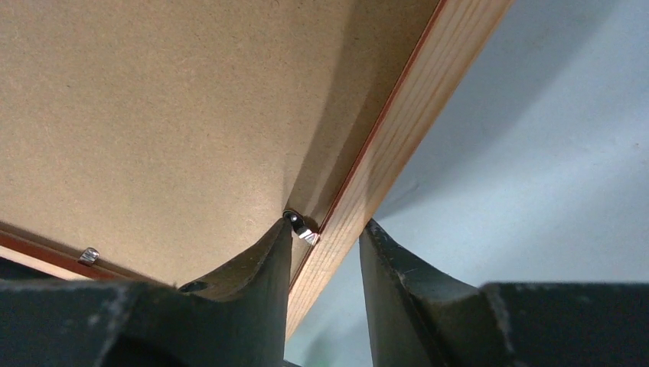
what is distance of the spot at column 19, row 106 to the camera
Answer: 138 mm
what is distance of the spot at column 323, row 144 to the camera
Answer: 121 mm
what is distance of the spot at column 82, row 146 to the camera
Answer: 145 mm
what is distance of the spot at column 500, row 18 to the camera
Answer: 78 mm
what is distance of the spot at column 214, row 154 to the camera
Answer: 134 mm
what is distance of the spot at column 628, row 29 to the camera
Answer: 89 mm
